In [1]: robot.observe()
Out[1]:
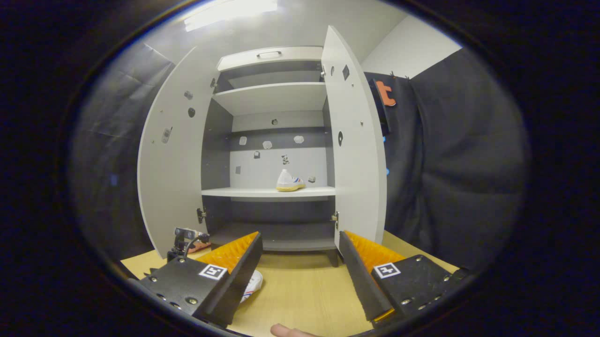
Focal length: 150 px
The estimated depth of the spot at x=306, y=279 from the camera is 14.3in.
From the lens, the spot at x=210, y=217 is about 19.6in away.
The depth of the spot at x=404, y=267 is 2.2in.
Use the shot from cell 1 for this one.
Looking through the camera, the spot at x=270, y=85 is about 20.2in away.
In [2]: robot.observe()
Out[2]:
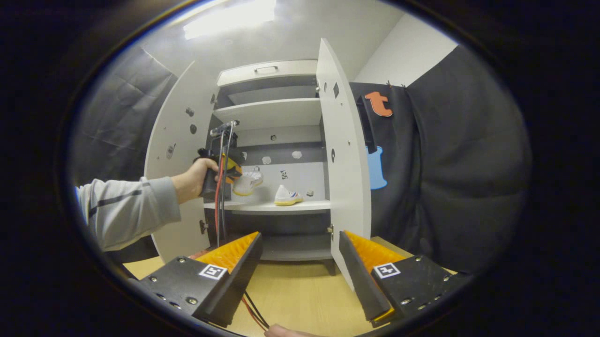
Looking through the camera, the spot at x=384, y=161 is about 36.4in away.
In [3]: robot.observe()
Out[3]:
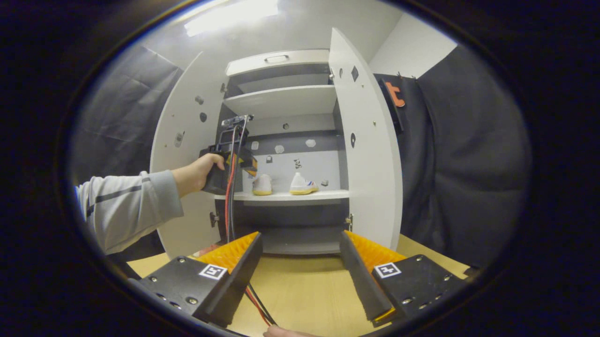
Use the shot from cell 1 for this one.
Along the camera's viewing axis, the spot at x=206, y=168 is 20.7in out.
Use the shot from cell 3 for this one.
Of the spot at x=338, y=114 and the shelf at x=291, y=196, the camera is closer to the shelf at x=291, y=196.
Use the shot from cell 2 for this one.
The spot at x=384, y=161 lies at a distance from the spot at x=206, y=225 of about 43.4in.
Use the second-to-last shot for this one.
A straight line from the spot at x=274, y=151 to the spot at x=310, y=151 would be 7.6in long.
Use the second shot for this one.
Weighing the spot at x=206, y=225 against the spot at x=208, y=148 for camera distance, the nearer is the spot at x=206, y=225.
